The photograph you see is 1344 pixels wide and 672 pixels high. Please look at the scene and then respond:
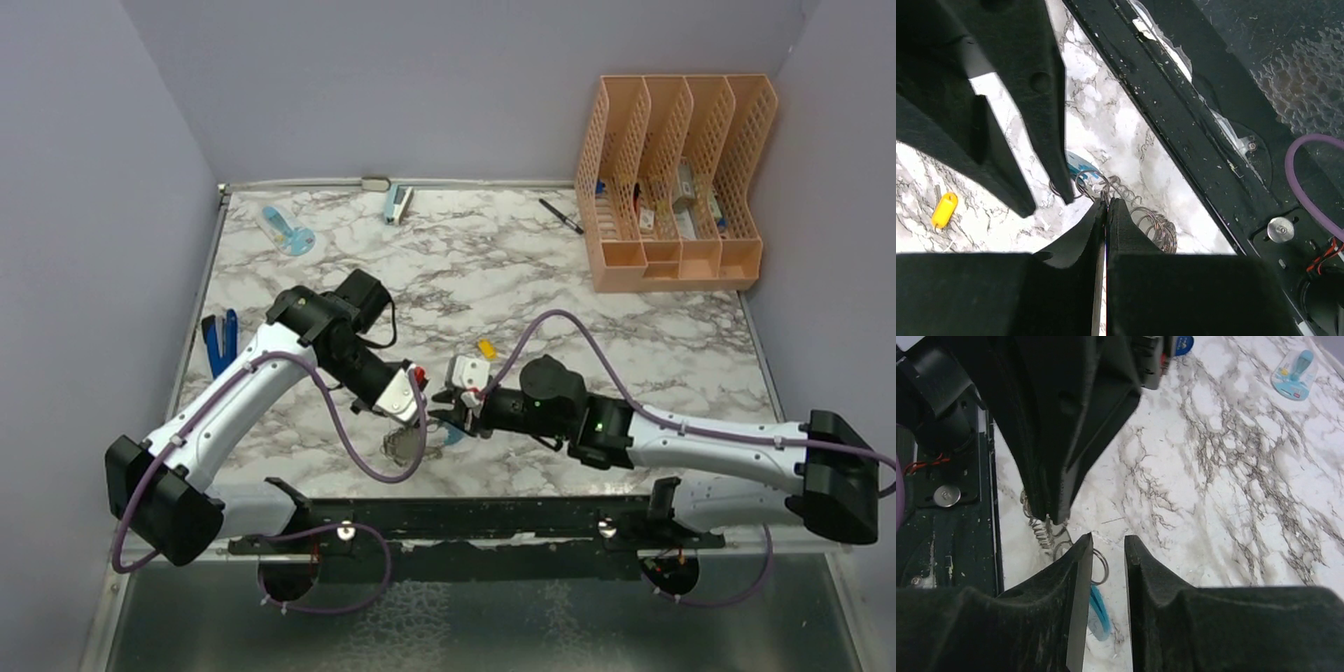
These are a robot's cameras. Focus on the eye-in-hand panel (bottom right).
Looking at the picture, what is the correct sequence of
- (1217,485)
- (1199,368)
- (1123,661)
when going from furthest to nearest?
(1199,368), (1217,485), (1123,661)

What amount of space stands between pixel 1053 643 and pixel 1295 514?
0.443m

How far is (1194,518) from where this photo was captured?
37.8 centimetres

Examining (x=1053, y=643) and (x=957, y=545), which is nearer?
(x=1053, y=643)

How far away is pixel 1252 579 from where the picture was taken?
0.353 meters

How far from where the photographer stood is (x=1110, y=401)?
117 mm

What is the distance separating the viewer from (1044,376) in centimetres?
7.5

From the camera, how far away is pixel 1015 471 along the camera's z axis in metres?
0.365

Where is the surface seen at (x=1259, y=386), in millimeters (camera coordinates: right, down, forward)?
(268, -229, 528)

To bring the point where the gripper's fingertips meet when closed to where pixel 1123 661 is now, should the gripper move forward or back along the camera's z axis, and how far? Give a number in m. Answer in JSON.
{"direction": "forward", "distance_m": 0.140}

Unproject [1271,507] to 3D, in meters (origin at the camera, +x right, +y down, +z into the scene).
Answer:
(0.223, 0.004, 0.407)

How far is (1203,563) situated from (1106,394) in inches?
11.29

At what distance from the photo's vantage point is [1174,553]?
0.351 meters

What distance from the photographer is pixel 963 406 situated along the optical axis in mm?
392

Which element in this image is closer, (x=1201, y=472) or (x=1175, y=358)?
(x=1201, y=472)

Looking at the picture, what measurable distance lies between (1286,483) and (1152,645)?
0.455 meters

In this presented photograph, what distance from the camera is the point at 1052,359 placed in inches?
2.72

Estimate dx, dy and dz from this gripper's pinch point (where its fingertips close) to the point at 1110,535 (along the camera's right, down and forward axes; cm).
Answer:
(-0.7, 2.0, 19.8)

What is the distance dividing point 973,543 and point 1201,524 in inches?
11.29

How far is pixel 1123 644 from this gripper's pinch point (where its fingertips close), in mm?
198

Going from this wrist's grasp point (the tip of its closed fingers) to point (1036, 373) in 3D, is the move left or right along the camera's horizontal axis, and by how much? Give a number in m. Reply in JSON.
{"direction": "left", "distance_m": 0.017}

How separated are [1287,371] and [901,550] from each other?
71.9 cm

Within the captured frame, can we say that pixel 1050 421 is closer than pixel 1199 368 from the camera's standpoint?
Yes

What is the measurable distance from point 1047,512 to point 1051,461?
0.038 metres

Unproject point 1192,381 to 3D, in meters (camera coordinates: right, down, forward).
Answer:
(0.130, -0.226, 0.501)

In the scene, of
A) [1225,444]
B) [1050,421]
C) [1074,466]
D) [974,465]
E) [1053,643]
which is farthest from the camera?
[1225,444]

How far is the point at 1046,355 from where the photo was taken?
69mm
